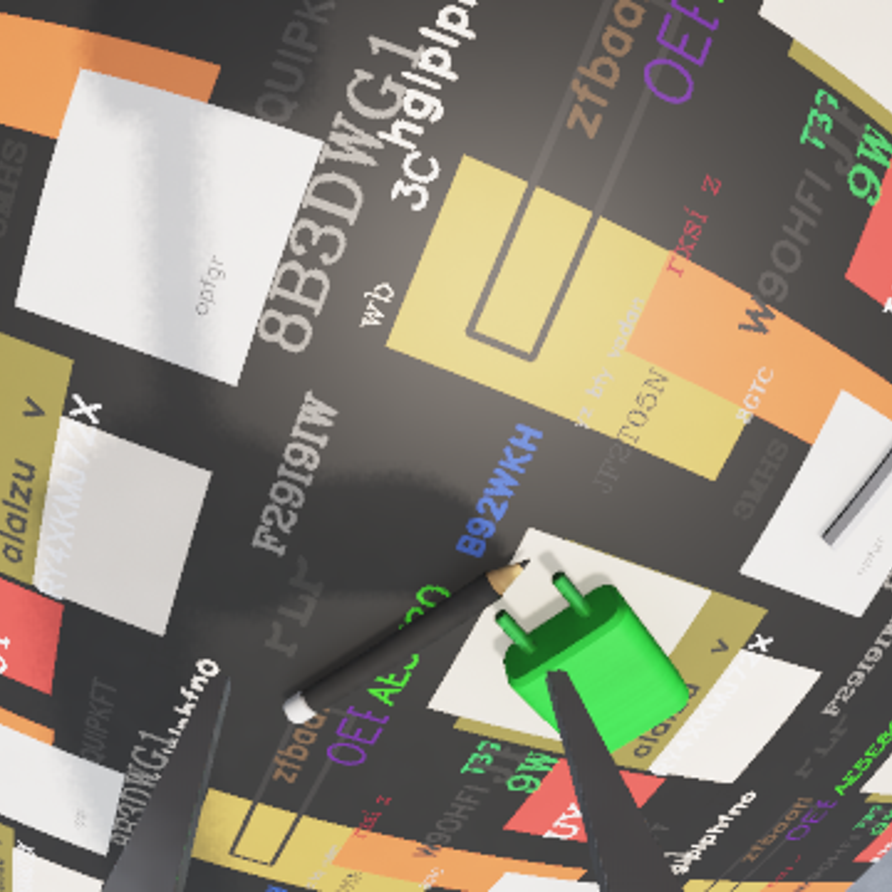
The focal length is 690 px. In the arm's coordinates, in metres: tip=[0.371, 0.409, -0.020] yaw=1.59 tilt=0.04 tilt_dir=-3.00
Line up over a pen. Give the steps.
Pen: pixel (405, 642)
Where the gripper would land: (387, 594)
Error right in the image ≈ 0.005 m
Error up in the image ≈ -0.012 m
Image right, in the arm's axes = (cos(yaw), sin(yaw)) = (cos(1.59), sin(1.59)) = (-0.019, 1.000)
Image up, in the arm's axes = (-sin(yaw), cos(yaw)) = (-1.000, -0.019)
Move = error right × image right + error up × image up = 0.005 × (-0.019, 1.000) + (-0.012) × (-1.000, -0.019) = (0.012, 0.005) m
Target = tip + move = (0.371, 0.409) + (0.012, 0.005) = (0.383, 0.414) m
Length of the move = √(0.012² + 0.005²) = 0.013 m
Lined up before the move (within 0.02 m)? 0.013 < 0.02, so yes
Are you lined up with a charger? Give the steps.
Charger: pixel (595, 662)
Where the gripper would land: (387, 594)
Error right in the image ≈ 0.057 m
Error up in the image ≈ -0.013 m
Image right, in the arm's axes = (cos(yaw), sin(yaw)) = (cos(1.59), sin(1.59)) = (-0.019, 1.000)
Image up, in the arm's axes = (-sin(yaw), cos(yaw)) = (-1.000, -0.019)
Move = error right × image right + error up × image up = 0.057 × (-0.019, 1.000) + (-0.013) × (-1.000, -0.019) = (0.012, 0.057) m
Target = tip + move = (0.371, 0.409) + (0.012, 0.057) = (0.383, 0.466) m
Length of the move = √(0.012² + 0.057²) = 0.058 m
Lined up (within 0.02 m)? 0.058 ≥ 0.02, so no
